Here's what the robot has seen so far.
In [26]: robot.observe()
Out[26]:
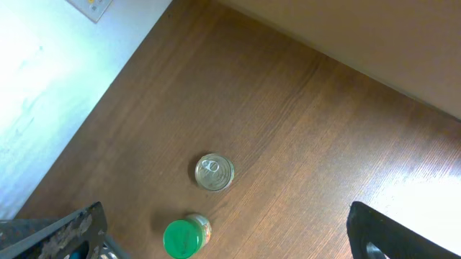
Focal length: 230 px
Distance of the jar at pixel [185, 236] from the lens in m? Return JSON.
{"value_m": 0.402}
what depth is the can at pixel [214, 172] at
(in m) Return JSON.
{"value_m": 0.466}
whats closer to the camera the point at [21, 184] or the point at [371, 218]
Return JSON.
{"value": "point at [371, 218]"}
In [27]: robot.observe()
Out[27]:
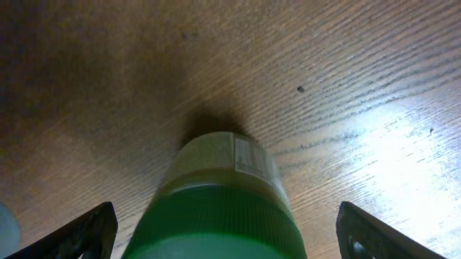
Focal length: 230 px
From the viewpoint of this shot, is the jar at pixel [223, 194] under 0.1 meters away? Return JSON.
{"value": true}
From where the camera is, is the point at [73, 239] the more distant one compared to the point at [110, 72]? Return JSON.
{"value": false}
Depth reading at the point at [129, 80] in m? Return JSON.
{"value_m": 0.132}
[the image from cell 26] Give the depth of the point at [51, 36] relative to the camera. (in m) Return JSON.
{"value_m": 0.440}
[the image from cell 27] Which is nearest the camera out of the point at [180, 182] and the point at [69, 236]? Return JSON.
{"value": "point at [69, 236]"}
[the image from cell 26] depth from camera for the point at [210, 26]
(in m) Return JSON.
{"value_m": 0.573}
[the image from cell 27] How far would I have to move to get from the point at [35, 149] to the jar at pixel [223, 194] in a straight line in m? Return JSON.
{"value_m": 0.141}
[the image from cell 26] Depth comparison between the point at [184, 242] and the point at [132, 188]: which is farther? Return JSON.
{"value": "point at [132, 188]"}
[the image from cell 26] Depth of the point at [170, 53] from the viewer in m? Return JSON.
{"value_m": 0.583}
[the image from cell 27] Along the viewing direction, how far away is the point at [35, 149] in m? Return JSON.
{"value_m": 0.148}
